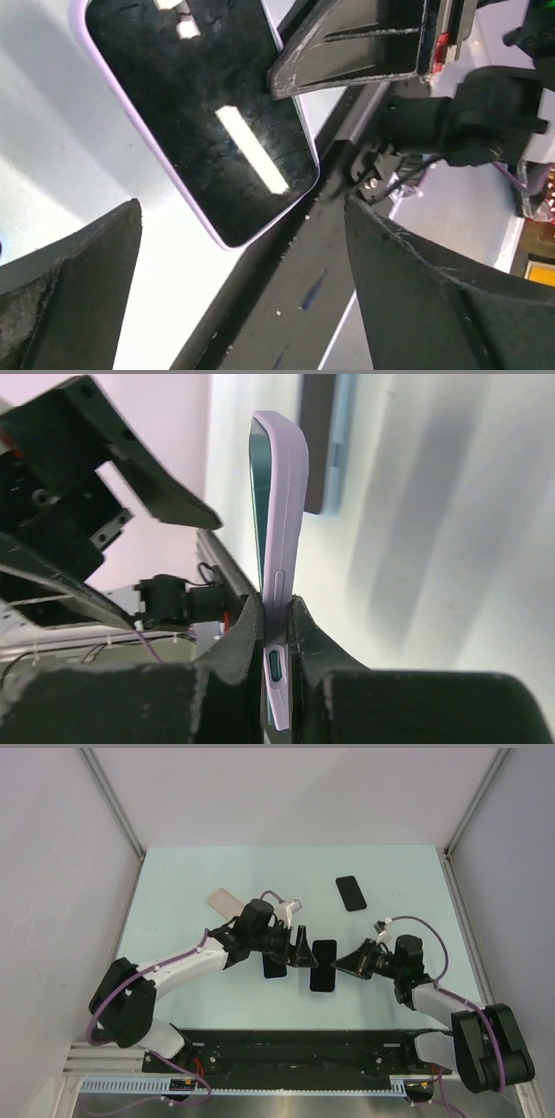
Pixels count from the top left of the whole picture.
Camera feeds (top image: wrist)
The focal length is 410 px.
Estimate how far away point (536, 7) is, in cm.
24.8
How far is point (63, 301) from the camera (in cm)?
8.7
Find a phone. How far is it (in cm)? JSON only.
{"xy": [195, 83], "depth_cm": 17.6}
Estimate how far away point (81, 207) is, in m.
0.25
